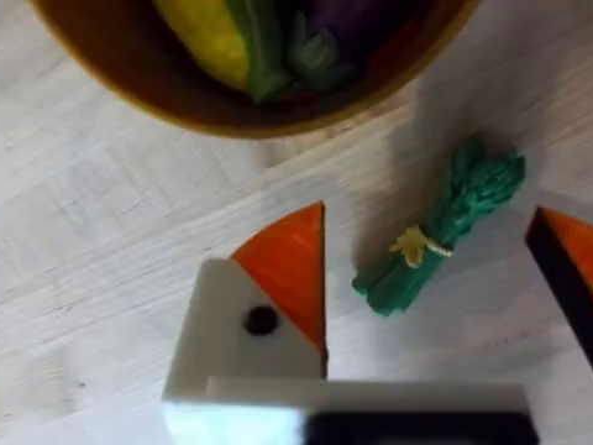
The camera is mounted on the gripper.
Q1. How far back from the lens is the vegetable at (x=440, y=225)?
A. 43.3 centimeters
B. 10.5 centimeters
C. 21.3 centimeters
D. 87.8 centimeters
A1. C. 21.3 centimeters

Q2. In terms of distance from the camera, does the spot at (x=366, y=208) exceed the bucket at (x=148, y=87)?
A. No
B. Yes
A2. B. Yes

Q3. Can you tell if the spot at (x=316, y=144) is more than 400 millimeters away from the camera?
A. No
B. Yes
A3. A. No

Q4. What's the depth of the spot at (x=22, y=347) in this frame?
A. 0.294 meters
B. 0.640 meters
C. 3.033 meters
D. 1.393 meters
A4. A. 0.294 meters

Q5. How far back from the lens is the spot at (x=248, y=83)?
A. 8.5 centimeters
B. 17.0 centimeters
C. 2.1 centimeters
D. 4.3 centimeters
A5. B. 17.0 centimeters

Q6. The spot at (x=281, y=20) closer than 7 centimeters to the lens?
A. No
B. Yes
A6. A. No

